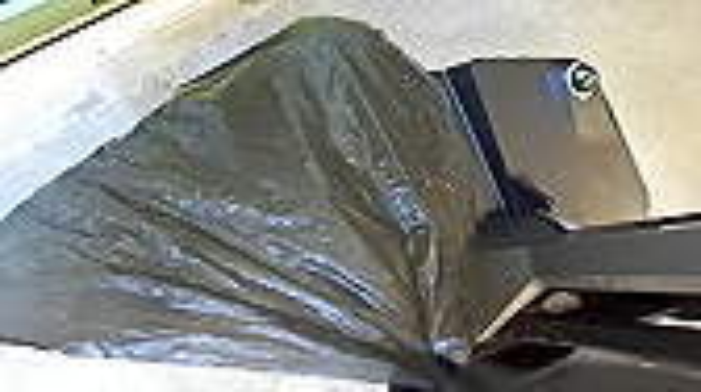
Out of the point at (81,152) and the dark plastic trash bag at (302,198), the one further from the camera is the point at (81,152).
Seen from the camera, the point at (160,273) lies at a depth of 17.0 cm.
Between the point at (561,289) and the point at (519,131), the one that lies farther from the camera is the point at (519,131).
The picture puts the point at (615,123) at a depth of 58.3 cm.
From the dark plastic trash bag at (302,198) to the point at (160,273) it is 7.2 cm.
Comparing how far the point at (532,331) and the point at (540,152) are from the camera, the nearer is the point at (532,331).
